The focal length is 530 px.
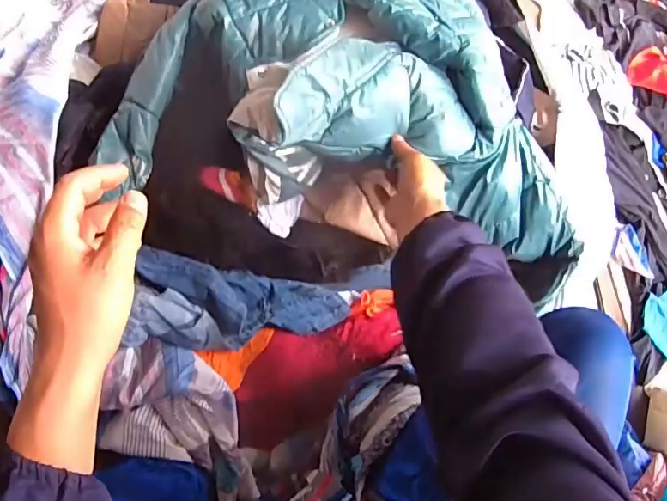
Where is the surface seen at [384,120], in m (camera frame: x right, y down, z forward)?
(0.064, -0.158, 0.629)

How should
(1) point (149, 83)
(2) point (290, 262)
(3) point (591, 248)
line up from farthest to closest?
(3) point (591, 248) → (2) point (290, 262) → (1) point (149, 83)

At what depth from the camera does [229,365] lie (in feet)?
2.713

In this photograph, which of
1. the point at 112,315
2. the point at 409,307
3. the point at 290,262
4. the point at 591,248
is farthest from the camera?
the point at 591,248

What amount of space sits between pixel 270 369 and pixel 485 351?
50.3 centimetres

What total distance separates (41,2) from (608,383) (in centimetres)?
121.9

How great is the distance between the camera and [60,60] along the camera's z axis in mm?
777

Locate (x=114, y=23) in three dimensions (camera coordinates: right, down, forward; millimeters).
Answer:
(-387, -428, 850)

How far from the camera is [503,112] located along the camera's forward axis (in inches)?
26.88

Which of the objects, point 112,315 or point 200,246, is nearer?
point 112,315

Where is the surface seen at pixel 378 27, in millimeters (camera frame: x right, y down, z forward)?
(70, -309, 688)

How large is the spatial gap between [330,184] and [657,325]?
0.750 metres

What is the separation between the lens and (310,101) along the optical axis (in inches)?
21.88

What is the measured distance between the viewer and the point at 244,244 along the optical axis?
30.05 inches

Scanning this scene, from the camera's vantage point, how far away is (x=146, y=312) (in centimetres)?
71.1

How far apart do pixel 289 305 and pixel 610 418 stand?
1.693 feet

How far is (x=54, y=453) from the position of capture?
0.918 feet

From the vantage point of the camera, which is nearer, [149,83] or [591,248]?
[149,83]

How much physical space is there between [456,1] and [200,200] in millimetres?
506

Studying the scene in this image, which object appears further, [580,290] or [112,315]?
[580,290]

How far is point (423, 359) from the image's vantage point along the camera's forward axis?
454 millimetres

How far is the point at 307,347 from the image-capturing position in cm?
82.3

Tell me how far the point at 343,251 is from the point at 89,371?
0.563 metres
